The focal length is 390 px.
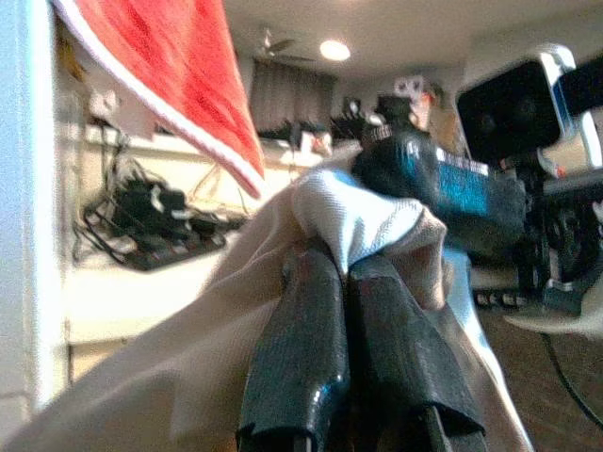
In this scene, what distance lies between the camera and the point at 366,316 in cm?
6.8

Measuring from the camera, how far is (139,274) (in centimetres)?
67.8

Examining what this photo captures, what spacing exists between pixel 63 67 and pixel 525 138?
32.8cm

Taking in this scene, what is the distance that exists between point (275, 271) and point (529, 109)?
0.470ft

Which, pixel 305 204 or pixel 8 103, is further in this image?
pixel 8 103

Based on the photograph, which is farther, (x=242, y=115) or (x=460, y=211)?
(x=242, y=115)

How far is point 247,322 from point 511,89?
160mm

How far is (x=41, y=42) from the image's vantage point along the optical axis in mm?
235

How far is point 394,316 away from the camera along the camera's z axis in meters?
0.065

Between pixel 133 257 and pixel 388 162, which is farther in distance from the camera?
pixel 133 257

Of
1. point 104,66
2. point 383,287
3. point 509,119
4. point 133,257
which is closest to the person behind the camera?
point 383,287

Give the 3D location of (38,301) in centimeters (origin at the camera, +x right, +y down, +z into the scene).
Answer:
(-17.4, 5.0, 24.9)

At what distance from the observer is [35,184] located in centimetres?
24.0

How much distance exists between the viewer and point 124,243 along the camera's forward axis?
770 millimetres

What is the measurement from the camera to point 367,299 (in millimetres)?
71

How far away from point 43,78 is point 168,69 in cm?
9.9

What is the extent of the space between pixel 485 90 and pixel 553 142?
0.125 feet

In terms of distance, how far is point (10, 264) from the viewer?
0.788 ft

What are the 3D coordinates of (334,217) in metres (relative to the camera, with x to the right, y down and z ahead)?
(0.007, -0.002, 0.088)

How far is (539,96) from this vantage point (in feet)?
0.544

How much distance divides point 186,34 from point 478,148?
267 millimetres

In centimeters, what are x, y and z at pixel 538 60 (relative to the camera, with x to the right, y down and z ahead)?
(10.2, -7.2, 16.6)

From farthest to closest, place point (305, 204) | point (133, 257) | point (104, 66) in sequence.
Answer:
1. point (133, 257)
2. point (104, 66)
3. point (305, 204)
